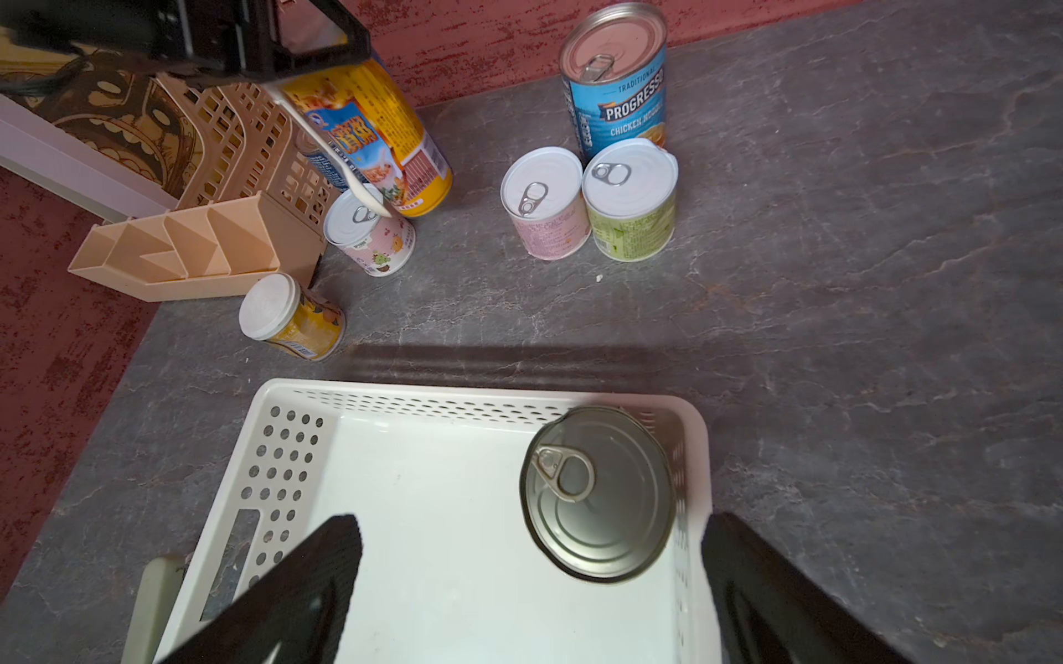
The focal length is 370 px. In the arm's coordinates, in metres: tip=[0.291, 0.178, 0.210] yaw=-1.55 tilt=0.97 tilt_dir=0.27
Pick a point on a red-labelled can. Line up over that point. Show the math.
Red-labelled can: pixel (598, 494)
Going straight down, the gripper lands at: (592, 533)
Offset right in the picture: about 0.004 m
Offset up in the picture: about 0.015 m
Picture right, in the arm's axes = (cos(yaw), sin(yaw)) = (cos(-1.55), sin(-1.55)) = (0.021, -1.000)
Picture up, in the arm's axes = (-sin(yaw), cos(yaw)) = (1.000, 0.021)
Move = offset right * picture right + offset up * picture up = 0.004 * (0.021, -1.000) + 0.015 * (1.000, 0.021) = (0.015, -0.004) m
Target = tip + move = (0.291, 0.178) + (0.015, -0.004) = (0.306, 0.174) m
Distance to move = sqrt(0.015^2 + (-0.004)^2) = 0.016 m
Lined up before moving (within 0.02 m)? 0.016 < 0.02, so yes
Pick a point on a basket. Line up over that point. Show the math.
Basket: pixel (281, 460)
Going straight down, the gripper lands at: (592, 533)
Offset right in the picture: about -0.272 m
Offset up in the picture: about 0.047 m
Picture right, in the arm's axes = (cos(yaw), sin(yaw)) = (cos(-1.55), sin(-1.55)) = (0.021, -1.000)
Picture up, in the arm's axes = (-sin(yaw), cos(yaw)) = (1.000, 0.021)
Move = offset right * picture right + offset up * picture up = -0.272 * (0.021, -1.000) + 0.047 * (1.000, 0.021) = (0.041, 0.273) m
Target = tip + move = (0.291, 0.178) + (0.041, 0.273) = (0.332, 0.451) m
Distance to move = sqrt(0.041^2 + 0.273^2) = 0.276 m
Lined up before moving (within 0.02 m)? 0.276 >= 0.02, so no
